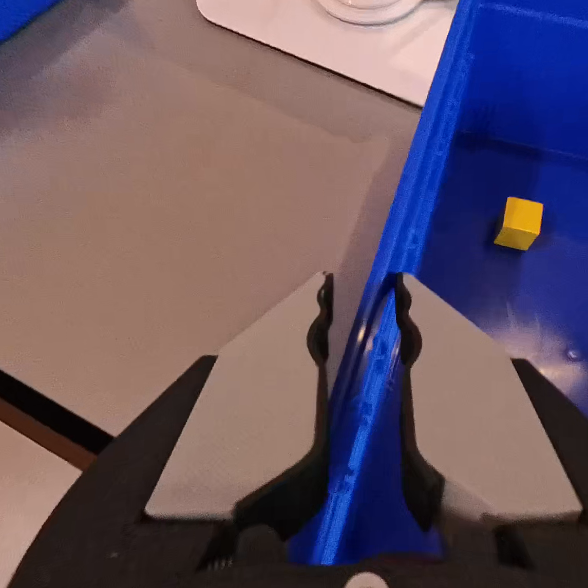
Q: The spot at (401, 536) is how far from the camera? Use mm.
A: 182 millimetres
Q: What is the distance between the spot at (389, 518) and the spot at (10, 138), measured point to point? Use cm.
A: 33.6 centimetres
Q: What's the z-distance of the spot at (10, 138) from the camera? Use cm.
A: 32.0 centimetres
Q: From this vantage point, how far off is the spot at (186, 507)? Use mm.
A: 66 millimetres
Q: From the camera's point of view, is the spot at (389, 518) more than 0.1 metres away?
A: yes
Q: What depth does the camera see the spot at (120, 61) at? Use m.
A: 0.334 metres
